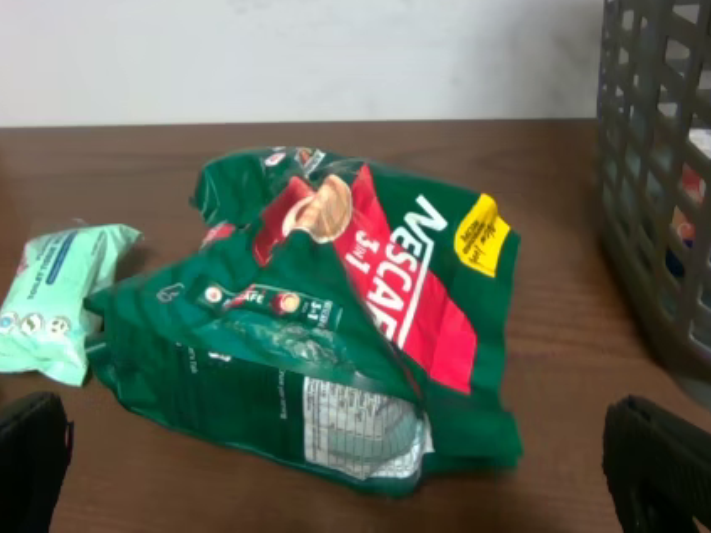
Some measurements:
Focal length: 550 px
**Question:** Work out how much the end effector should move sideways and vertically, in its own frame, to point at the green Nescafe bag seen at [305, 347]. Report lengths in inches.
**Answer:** 0.5 inches left; 2.9 inches down

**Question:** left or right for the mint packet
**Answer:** left

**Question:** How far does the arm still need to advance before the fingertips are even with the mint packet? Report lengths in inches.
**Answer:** 7.6 inches

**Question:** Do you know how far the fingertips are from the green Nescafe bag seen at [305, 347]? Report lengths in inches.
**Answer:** 5.5 inches

